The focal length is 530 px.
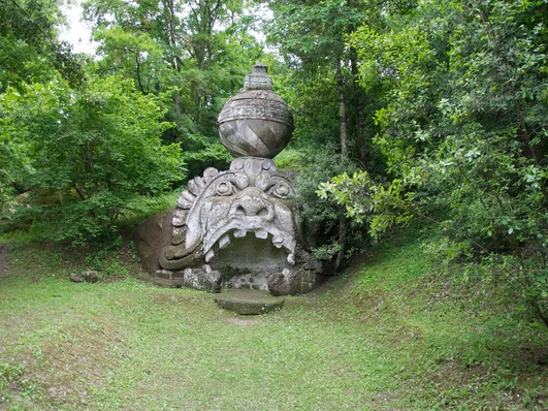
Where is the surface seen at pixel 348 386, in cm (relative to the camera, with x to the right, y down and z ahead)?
(84, 205, 596)

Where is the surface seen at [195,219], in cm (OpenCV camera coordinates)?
(-163, 29, 1099)

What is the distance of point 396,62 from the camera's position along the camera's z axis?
6.94 meters

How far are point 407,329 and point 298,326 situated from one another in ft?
6.44

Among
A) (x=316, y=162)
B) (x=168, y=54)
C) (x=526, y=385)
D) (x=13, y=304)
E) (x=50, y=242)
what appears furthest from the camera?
(x=168, y=54)

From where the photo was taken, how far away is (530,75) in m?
4.73

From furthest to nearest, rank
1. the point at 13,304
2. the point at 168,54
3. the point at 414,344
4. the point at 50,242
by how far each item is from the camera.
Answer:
1. the point at 168,54
2. the point at 50,242
3. the point at 13,304
4. the point at 414,344

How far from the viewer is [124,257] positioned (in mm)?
11932

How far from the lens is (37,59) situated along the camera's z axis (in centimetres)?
1119

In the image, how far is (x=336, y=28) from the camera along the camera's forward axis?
36.4ft

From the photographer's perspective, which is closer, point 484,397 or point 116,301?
point 484,397

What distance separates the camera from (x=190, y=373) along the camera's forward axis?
21.0ft

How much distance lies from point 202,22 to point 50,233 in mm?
11679

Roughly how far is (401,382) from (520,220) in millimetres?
2345

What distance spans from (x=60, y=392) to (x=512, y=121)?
515cm

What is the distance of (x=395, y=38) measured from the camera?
26.3 feet

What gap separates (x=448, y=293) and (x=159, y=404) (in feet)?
14.1

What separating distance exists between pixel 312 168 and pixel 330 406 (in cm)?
575

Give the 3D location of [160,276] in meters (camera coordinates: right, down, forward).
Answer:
(-2.33, 1.45, 10.89)

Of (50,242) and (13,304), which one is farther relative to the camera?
(50,242)

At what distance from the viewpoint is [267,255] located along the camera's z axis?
10809 mm

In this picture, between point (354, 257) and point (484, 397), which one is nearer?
point (484, 397)

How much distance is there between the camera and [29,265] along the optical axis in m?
11.4
